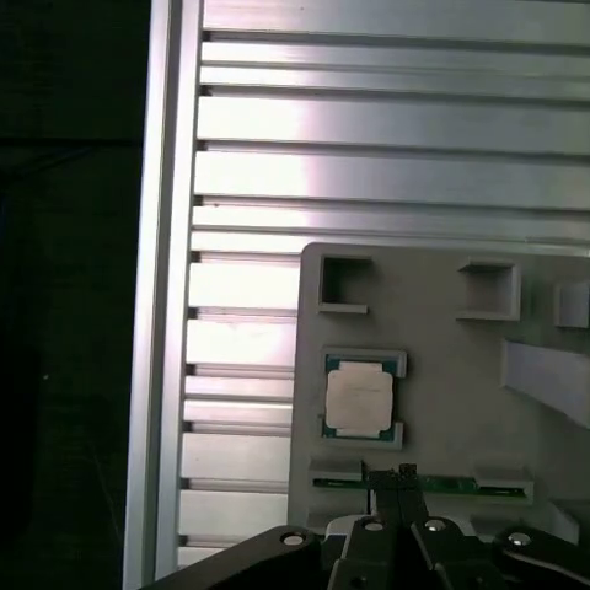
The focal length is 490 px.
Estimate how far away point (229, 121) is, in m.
0.346
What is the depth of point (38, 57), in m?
1.187
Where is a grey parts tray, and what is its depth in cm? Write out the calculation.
Pixel: (409, 332)
Opposite edges: (463, 521), (477, 252)
Size in the image = √((477 − 463)² + (521 − 252)²) = 269 px
Actual size ≈ 18.3 cm
Distance from the camera = focal length × actual size / size in the image = 490 × 18.3 / 269 = 33.3 cm
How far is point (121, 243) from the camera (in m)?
1.186
